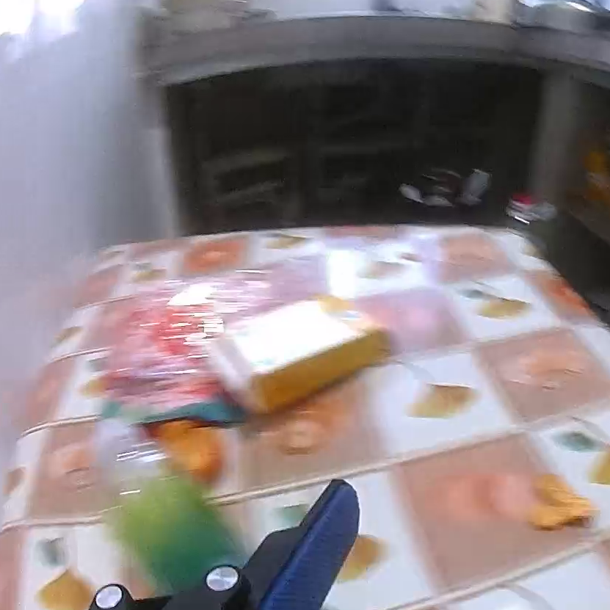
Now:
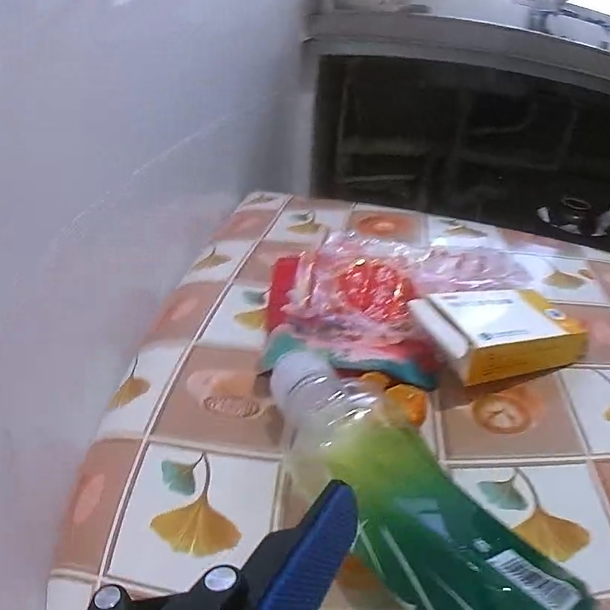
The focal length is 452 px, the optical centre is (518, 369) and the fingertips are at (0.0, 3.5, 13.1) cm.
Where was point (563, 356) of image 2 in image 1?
[363, 358]
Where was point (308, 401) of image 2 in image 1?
[113, 466]
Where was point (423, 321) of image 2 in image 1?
[215, 358]
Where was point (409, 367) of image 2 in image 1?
[216, 405]
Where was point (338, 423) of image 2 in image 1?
[125, 485]
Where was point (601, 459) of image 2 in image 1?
[404, 462]
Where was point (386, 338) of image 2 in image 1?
[197, 380]
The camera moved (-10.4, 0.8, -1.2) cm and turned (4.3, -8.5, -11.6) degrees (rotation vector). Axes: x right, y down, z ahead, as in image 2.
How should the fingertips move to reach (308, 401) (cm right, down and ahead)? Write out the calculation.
Same point in image 1: (113, 466)
Lens distortion: too large to triangulate
Depth by eye: about 21.5 cm
Right of the camera: about -10.8 cm
Down from the camera: about 1.6 cm
From the fingertips = (right, down, depth) - fingertips = (-10.8, 1.6, 21.5) - (0.0, 3.5, 13.1) = (-10.8, -1.9, 8.4) cm
Is that point where the fingertips would close? no
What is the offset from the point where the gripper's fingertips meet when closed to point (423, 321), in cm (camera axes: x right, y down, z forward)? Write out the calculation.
Same point in image 1: (215, 358)
Lens distortion: too large to triangulate
Depth by eye: about 30.9 cm
Right of the camera: about -6.6 cm
Down from the camera: about -3.4 cm
From the fingertips = (right, down, depth) - fingertips = (-6.6, -3.4, 30.9) - (0.0, 3.5, 13.1) = (-6.6, -6.9, 17.8) cm
Is that point where the fingertips would close? no
